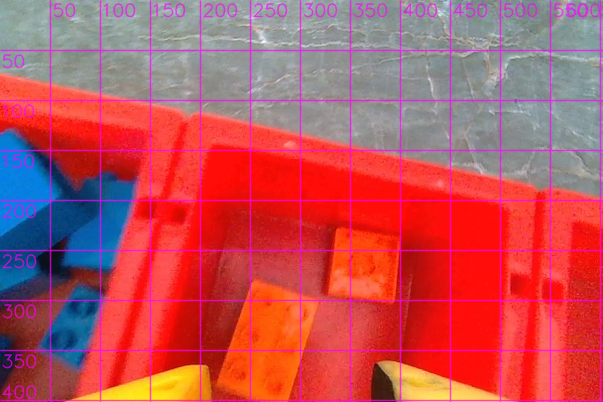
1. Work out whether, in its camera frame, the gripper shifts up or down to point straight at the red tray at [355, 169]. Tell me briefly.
I'd say up.
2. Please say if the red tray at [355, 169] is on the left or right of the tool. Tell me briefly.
Right, that's it.
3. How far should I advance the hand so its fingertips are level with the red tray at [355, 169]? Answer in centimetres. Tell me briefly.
Approximately 5.6 centimetres.
